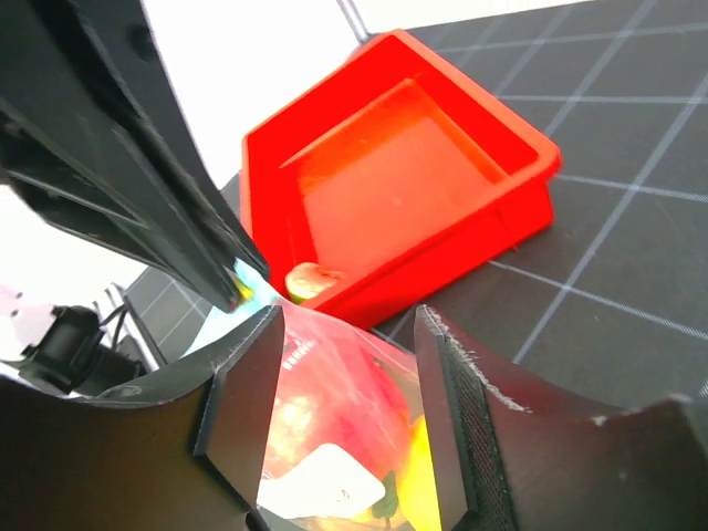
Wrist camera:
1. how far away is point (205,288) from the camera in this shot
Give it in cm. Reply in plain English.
I'd say 14.1 cm.
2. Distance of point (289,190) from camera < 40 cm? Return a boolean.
false
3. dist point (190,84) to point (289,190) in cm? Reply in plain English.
30.1 cm
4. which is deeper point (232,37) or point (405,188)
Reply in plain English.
Point (232,37).
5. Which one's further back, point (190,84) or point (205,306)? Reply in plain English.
Point (190,84) is farther.
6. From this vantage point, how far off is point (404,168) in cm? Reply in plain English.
Its depth is about 53.6 cm.
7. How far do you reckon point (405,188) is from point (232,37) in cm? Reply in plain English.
My estimate is 50.4 cm.
